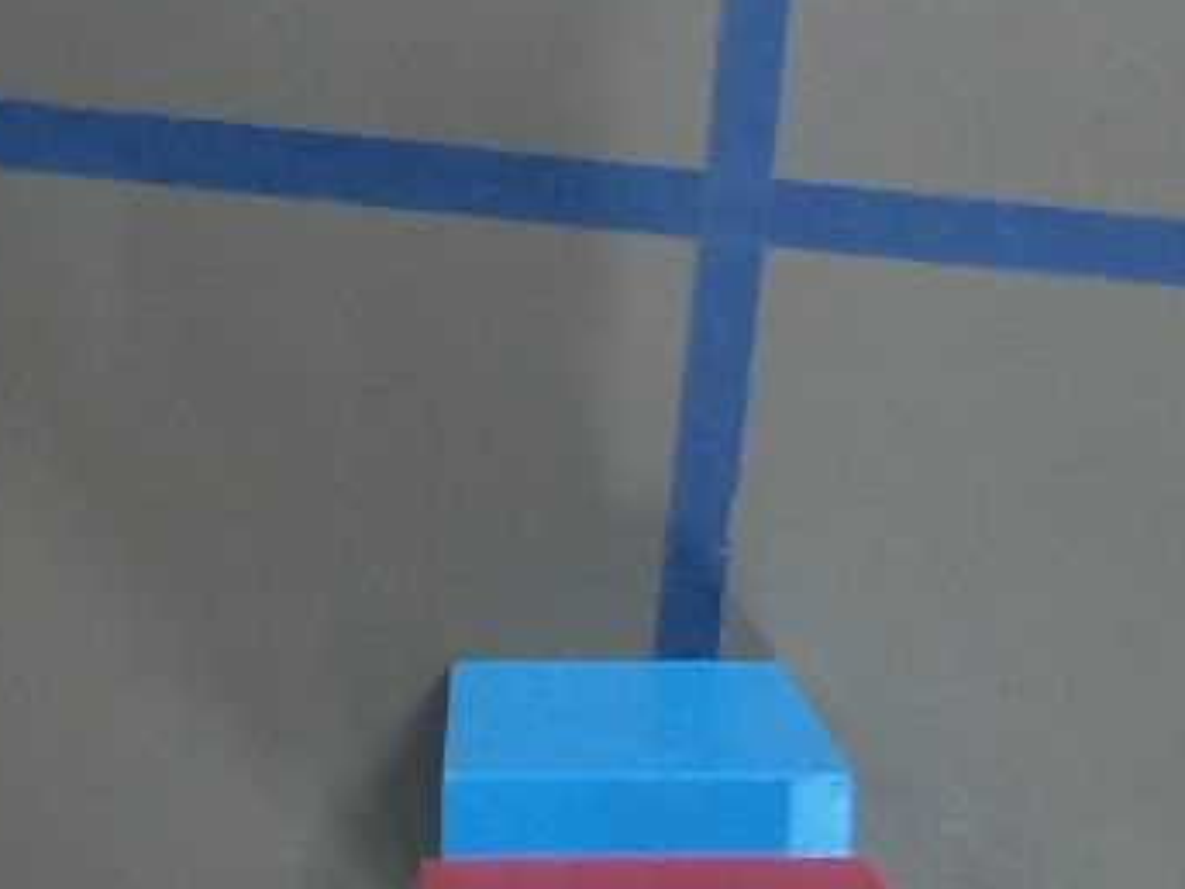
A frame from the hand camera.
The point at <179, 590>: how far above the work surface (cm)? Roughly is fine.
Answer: It's 0 cm up.
